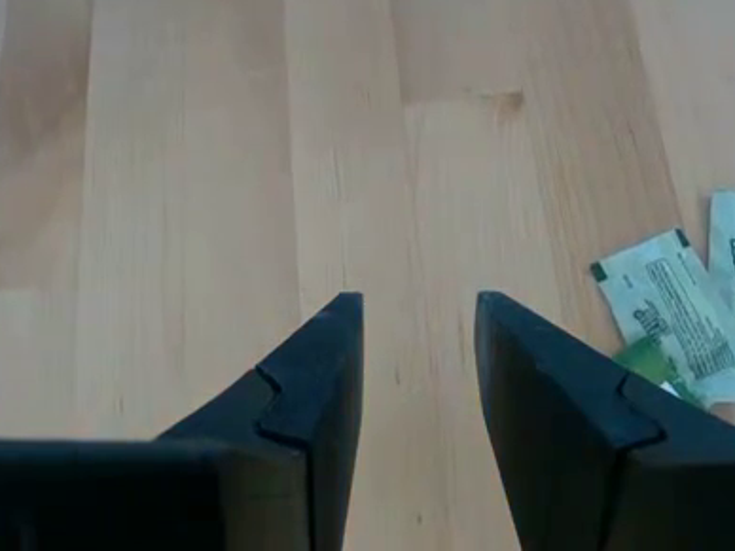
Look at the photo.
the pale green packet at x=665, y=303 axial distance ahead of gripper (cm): 8.6
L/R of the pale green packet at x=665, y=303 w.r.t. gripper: right
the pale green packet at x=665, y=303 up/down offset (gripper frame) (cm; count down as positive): 4.2
